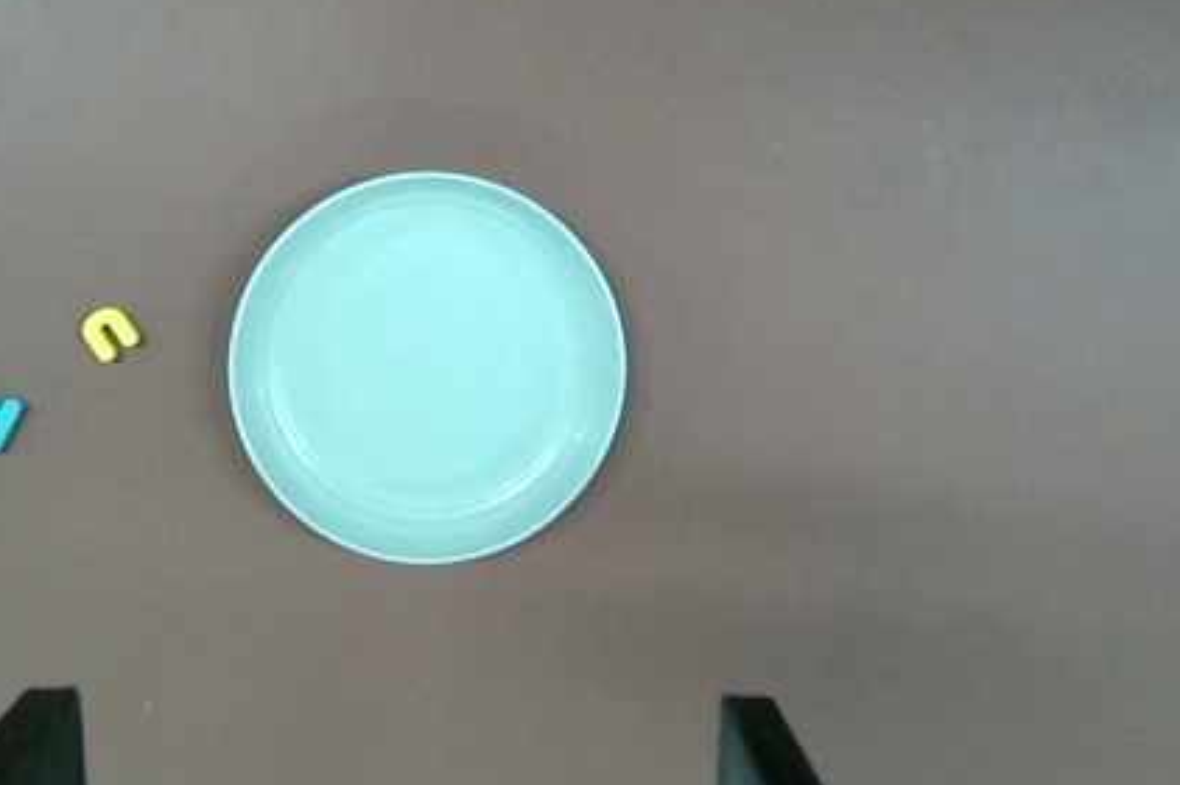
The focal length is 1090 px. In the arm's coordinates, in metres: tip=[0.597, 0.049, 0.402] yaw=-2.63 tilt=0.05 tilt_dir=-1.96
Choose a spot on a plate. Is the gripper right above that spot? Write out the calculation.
Plate: at (429, 333)
Going straight down, the gripper lands at: (426, 374)
Gap right in the image ≈ 0.002 m
Gap up in the image ≈ 0.022 m
Image right, in the arm's axes = (cos(yaw), sin(yaw)) = (cos(-2.63), sin(-2.63)) = (-0.872, -0.490)
Image up, in the arm's axes = (-sin(yaw), cos(yaw)) = (0.490, -0.872)
Move = gap right × image right + gap up × image up = 0.002 × (-0.872, -0.490) + 0.022 × (0.490, -0.872) = (0.009, -0.020) m
Goal = tip + move = (0.597, 0.049) + (0.009, -0.020) = (0.606, 0.029) m
Length of the move = √(0.009² + (-0.020)²) = 0.022 m
Lined up (within 0.02 m)? 0.022 ≥ 0.02, so no
